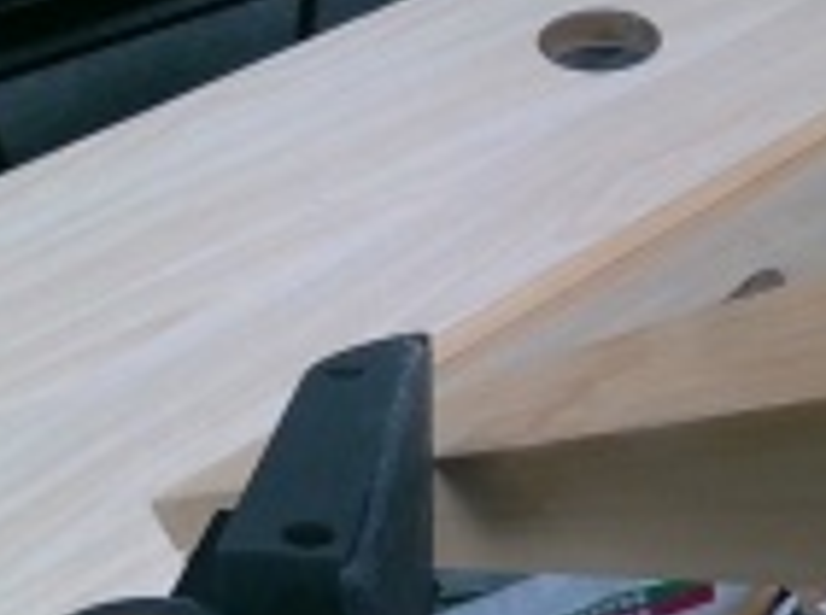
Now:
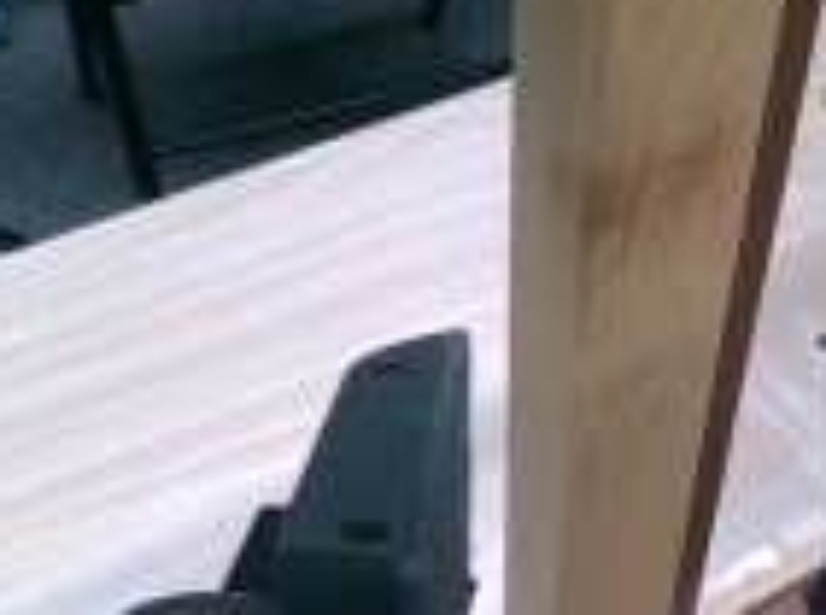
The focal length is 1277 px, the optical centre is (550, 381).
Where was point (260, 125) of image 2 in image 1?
hidden
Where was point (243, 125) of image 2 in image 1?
hidden
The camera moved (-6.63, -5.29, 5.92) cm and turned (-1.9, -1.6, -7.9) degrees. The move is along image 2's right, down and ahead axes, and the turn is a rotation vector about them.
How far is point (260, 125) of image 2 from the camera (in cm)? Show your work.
Same point in image 1: hidden, so can't triangulate
Depth by eye ≈ 138.4 cm
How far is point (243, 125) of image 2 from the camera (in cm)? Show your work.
Same point in image 1: hidden, so can't triangulate
Depth by eye ≈ 142.2 cm
